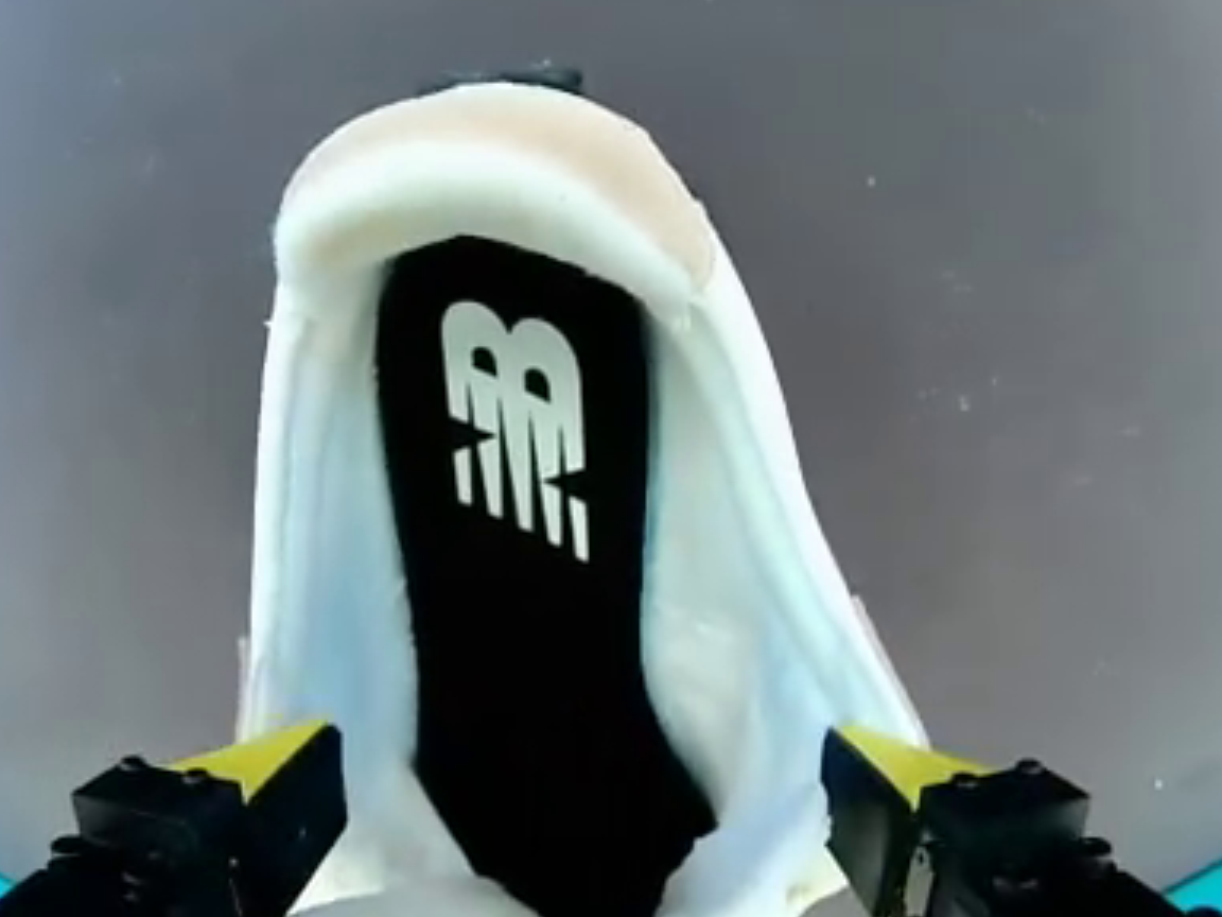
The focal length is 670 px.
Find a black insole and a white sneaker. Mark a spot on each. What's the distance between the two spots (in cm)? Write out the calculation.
Black insole: at (513, 383), depth: about 14.3 cm
White sneaker: at (548, 584), depth: about 15.5 cm
Difference across the image: about 4.5 cm
Depth difference = 15.5 - 14.3 = 1.2 cm
Total distance = sqrt(difference across the image^2 + depth difference^2) = sqrt(4.5^2 + 1.2^2) = 4.7 cm
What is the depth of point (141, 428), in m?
0.20
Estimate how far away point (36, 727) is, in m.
0.23
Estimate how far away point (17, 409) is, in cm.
20.0
